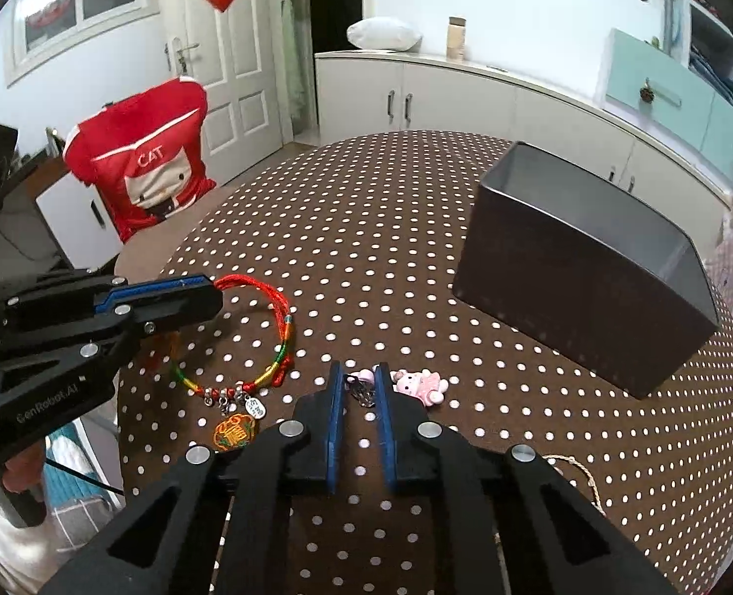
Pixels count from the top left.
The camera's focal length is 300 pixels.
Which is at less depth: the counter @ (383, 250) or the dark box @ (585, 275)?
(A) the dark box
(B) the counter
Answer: (A)
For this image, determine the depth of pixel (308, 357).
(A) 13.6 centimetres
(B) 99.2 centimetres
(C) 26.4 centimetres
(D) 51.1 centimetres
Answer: (A)
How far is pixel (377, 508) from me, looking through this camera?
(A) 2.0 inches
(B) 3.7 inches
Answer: (B)
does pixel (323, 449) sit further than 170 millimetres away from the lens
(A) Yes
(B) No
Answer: (B)
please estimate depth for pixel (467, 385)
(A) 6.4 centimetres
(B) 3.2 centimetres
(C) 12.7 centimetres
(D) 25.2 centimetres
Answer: (C)
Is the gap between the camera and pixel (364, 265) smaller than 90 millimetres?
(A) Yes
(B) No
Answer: (B)
